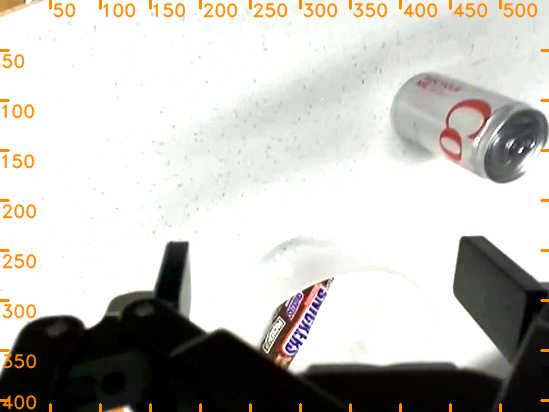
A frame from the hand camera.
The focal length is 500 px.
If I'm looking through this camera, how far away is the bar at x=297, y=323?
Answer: Around 18.7 inches.
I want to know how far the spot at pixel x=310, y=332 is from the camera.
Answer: Around 19.8 inches.
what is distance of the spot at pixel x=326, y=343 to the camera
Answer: Around 20.4 inches.
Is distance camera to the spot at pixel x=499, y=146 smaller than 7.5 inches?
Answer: No.
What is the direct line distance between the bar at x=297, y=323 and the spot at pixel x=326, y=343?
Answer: Around 2.4 inches.
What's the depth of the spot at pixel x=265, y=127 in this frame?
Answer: Around 15.2 inches.
